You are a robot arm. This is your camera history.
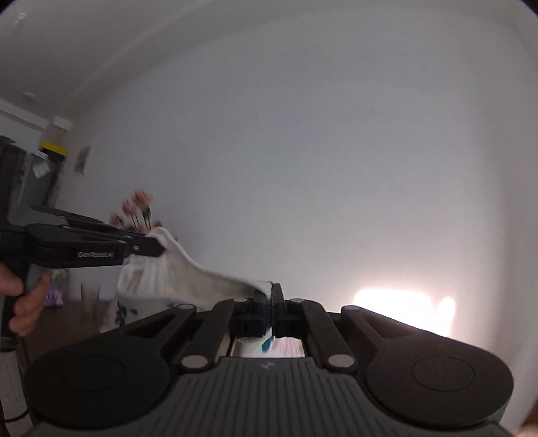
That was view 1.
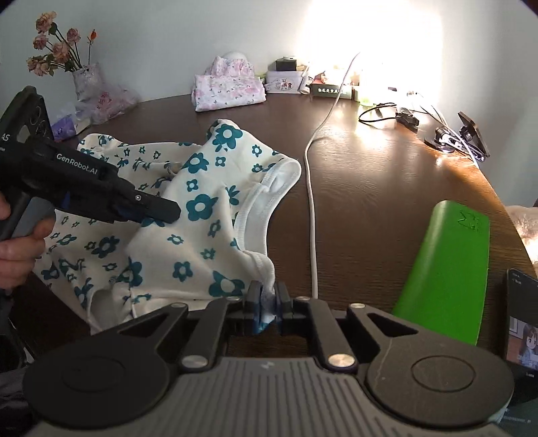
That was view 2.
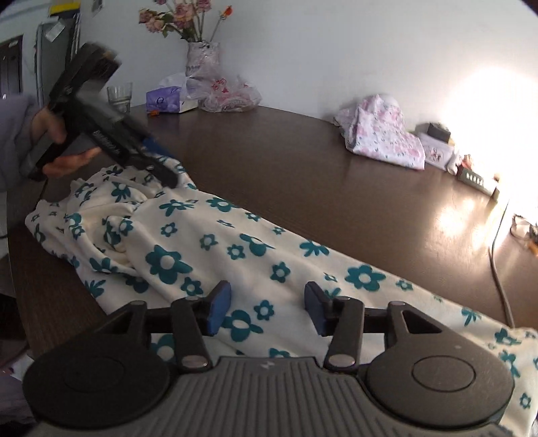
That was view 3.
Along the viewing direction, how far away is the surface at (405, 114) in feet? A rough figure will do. about 2 ft
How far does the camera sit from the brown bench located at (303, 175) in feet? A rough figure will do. about 1 ft
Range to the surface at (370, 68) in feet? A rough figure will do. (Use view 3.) about 2 ft
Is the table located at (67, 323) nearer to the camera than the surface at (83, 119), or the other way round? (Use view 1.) the table located at (67, 323)
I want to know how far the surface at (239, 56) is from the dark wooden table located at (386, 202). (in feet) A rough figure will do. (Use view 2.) about 2 ft
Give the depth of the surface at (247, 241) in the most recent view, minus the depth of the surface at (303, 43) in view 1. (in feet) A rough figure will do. -3 ft
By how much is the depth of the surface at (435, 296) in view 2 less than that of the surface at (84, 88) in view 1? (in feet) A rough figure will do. 6 ft
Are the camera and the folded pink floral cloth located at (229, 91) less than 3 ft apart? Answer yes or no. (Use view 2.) yes
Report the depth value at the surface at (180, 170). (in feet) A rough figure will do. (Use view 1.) about 4 ft
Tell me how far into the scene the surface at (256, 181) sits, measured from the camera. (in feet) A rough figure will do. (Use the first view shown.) about 3 ft
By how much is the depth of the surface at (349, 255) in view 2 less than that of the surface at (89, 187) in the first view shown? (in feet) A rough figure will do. 5 ft
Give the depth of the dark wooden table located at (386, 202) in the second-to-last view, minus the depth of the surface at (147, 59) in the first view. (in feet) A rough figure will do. -5 ft
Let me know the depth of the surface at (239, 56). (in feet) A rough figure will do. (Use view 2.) about 2 ft
